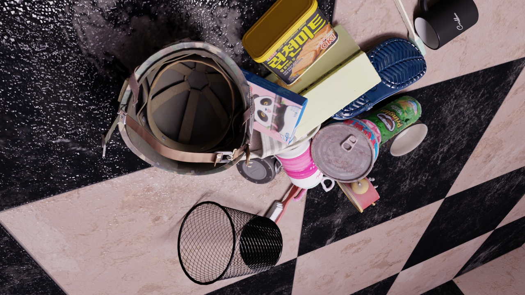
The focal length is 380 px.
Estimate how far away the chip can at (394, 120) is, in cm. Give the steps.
Opposite edges: (373, 131), (417, 101)
True span across the view ≈ 12.1 cm
Span in pixels = sqrt((417 - 373)^2 + (131 - 101)^2) = 53 px
Distance = focal length * true span / span in pixels = 380 * 12.1 / 53 = 86.8 cm
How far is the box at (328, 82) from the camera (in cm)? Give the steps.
Opposite edges: (295, 136), (379, 76)
True span across the view ≈ 18.7 cm
Span in pixels = sqrt((379 - 295)^2 + (136 - 76)^2) = 103 px
Distance = focal length * true span / span in pixels = 380 * 18.7 / 103 = 69.0 cm
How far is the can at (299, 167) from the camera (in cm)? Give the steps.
Opposite edges: (293, 149), (311, 188)
True span across the view ≈ 9.7 cm
Span in pixels = sqrt((311 - 293)^2 + (188 - 149)^2) = 43 px
Distance = focal length * true span / span in pixels = 380 * 9.7 / 43 = 85.7 cm
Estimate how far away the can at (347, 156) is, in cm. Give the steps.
Opposite edges: (310, 151), (375, 151)
True span across the view ≈ 13.1 cm
Span in pixels = 375 - 310 = 65 px
Distance = focal length * true span / span in pixels = 380 * 13.1 / 65 = 76.6 cm
